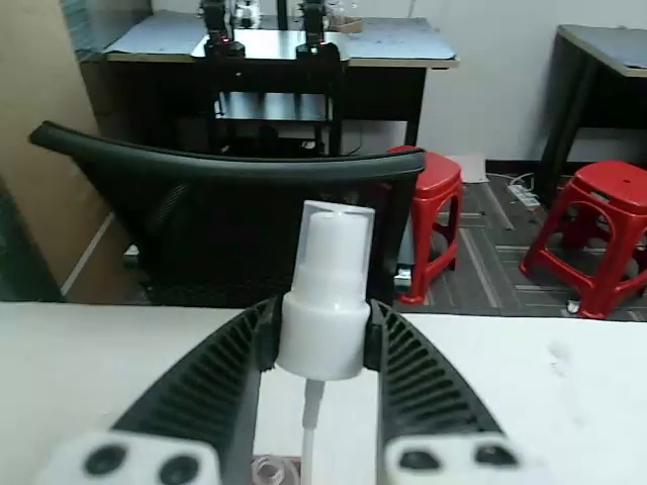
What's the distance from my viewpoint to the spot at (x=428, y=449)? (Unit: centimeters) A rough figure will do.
About 8 centimeters.

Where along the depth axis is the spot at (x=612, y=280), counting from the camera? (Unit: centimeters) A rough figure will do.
Roughly 151 centimeters from the viewpoint.

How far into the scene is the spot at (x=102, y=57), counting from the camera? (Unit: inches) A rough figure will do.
Roughly 65 inches.

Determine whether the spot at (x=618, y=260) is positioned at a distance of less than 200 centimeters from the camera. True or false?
True

